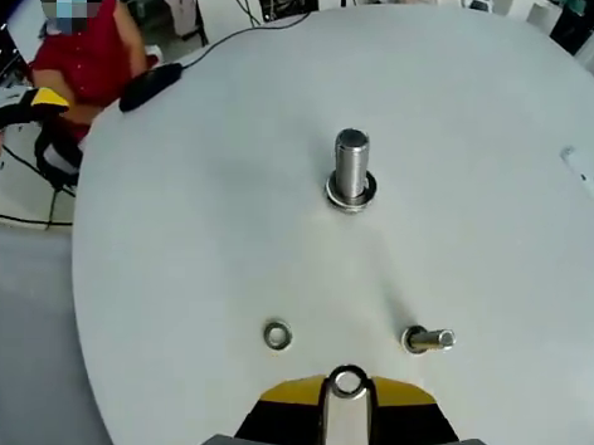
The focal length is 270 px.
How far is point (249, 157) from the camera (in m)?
0.215
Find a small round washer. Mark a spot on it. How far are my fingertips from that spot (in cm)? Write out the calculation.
Where the fingertips would meet: pixel (343, 385), depth ~ 12.5 cm
Small round washer: pixel (277, 333), depth ~ 17.3 cm
Ahead = object depth - fingertip depth = 17.3 - 12.5 = 4.8 cm
Right of the fingertips ~ -4.3 cm
Down from the fingertips ~ -1.4 cm
Distance = sqrt(ahead**2 + right**2 + down**2) = sqrt(4.8**2 + (-4.3)**2 + (-1.4)**2) = 6.6 cm
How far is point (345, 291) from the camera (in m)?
0.180
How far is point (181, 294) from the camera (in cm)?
18.2
